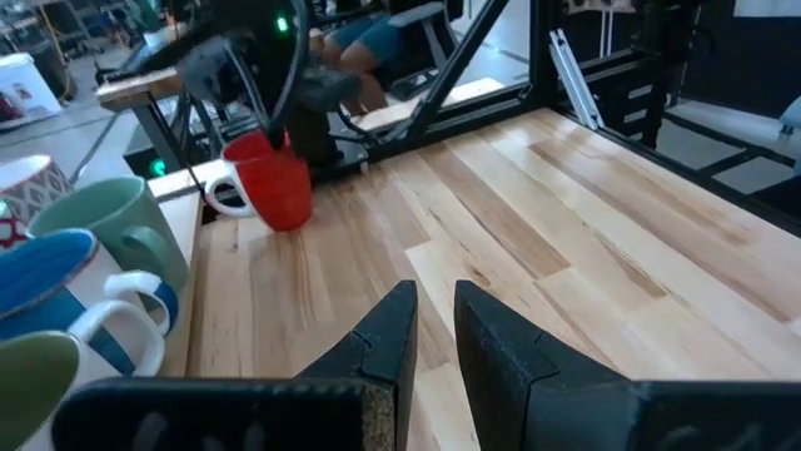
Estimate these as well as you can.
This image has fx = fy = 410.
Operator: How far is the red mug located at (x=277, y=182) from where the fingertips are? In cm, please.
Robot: 38.4
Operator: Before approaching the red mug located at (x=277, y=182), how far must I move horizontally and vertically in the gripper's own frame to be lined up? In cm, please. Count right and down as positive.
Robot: [-15.3, 5.0]
